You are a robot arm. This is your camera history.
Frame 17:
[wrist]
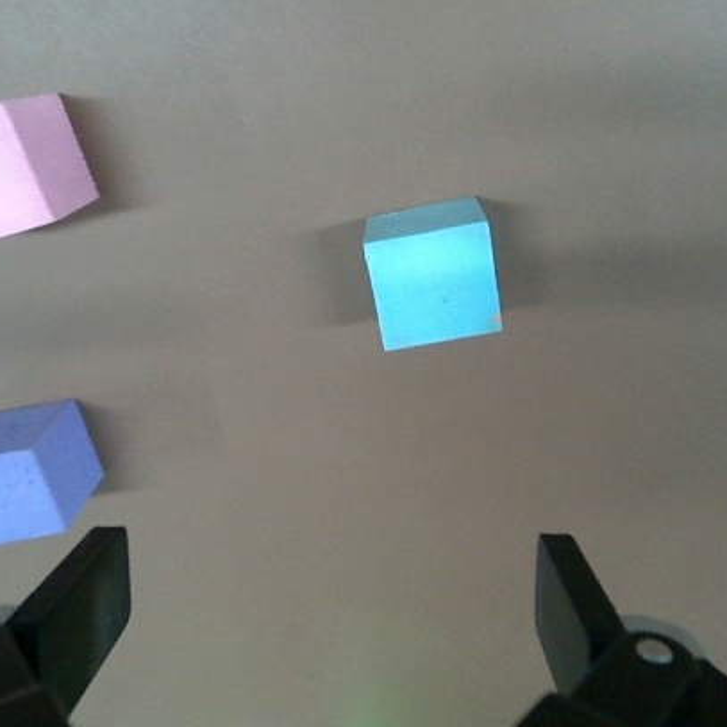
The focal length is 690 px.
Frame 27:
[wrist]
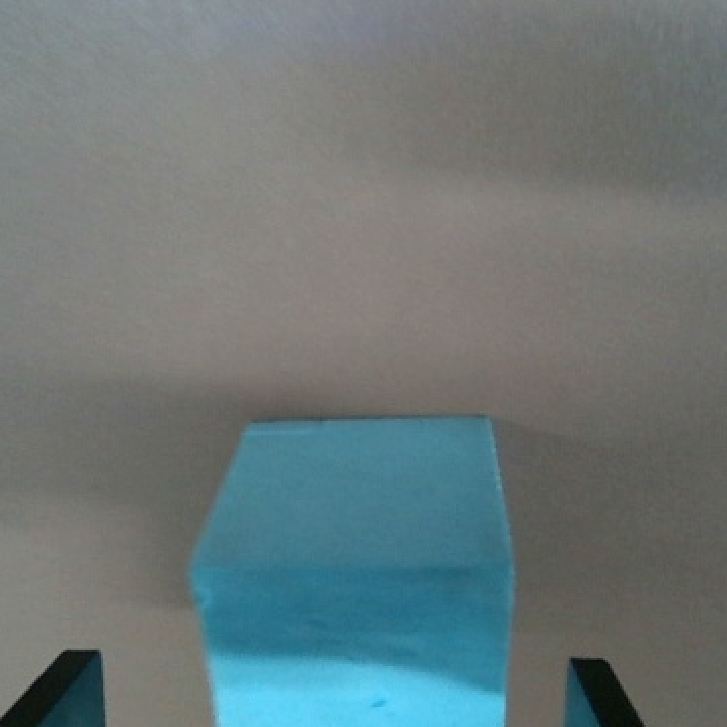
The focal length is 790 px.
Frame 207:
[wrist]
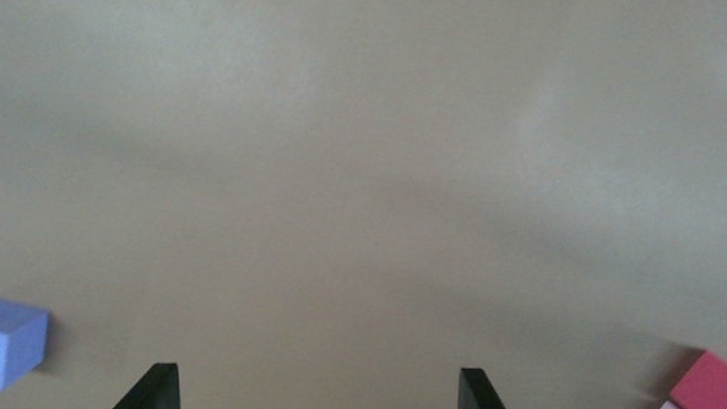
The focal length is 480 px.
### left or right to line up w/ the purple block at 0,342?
Left, that's it.

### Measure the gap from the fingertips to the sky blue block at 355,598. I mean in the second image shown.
It's 2.7 centimeters.

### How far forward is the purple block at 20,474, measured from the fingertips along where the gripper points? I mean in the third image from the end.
About 22.3 centimeters, forward only.

